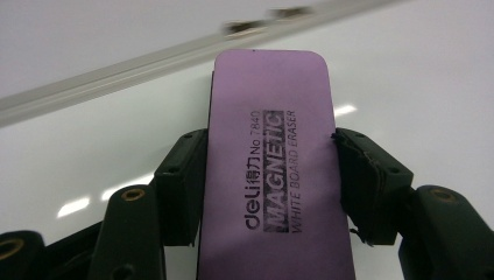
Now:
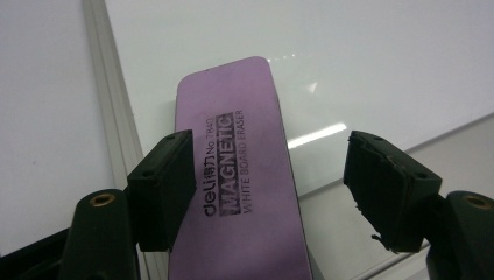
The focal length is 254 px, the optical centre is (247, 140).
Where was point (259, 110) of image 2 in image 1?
moved
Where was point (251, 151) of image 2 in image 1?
moved
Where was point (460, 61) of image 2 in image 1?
out of view
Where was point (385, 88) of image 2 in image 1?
out of view
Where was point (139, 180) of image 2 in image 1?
on the gripper
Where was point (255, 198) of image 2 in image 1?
moved
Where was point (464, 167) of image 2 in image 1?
out of view
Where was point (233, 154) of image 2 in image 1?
moved
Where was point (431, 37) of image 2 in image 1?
out of view
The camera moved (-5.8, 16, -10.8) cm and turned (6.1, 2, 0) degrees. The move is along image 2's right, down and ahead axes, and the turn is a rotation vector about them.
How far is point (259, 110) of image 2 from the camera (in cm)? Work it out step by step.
Same point in image 1: it moved, so can't triangulate
Depth ≈ 9.2 cm
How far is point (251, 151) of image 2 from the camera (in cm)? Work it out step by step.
Same point in image 1: it moved, so can't triangulate
Depth ≈ 8.6 cm
